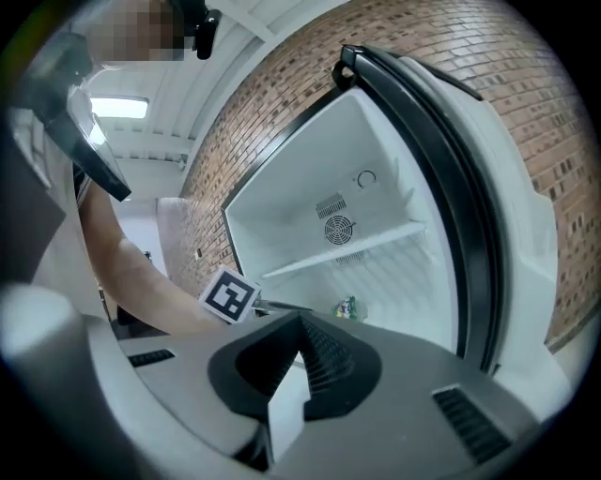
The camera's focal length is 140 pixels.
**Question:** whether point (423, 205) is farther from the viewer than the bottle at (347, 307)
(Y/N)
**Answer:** N

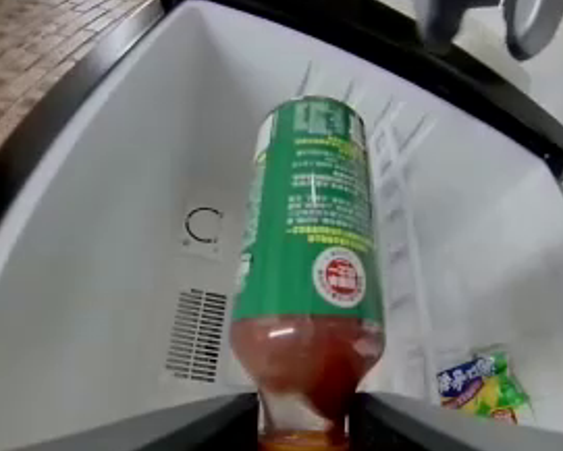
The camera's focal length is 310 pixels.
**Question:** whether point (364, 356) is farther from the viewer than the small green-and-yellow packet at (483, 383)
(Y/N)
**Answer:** N

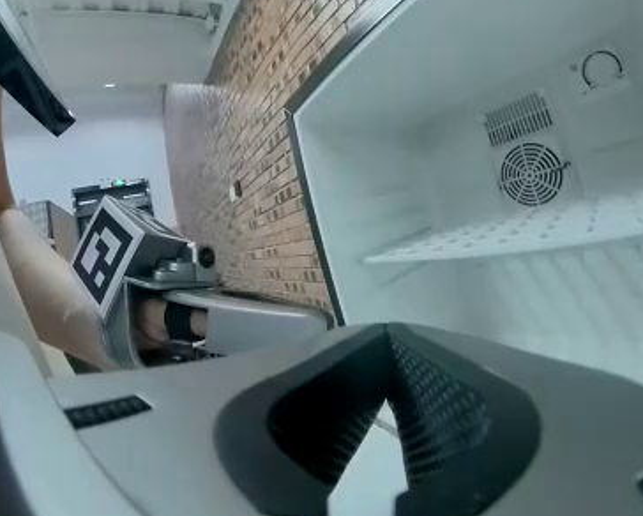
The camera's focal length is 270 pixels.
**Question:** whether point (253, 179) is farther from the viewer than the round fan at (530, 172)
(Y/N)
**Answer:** Y

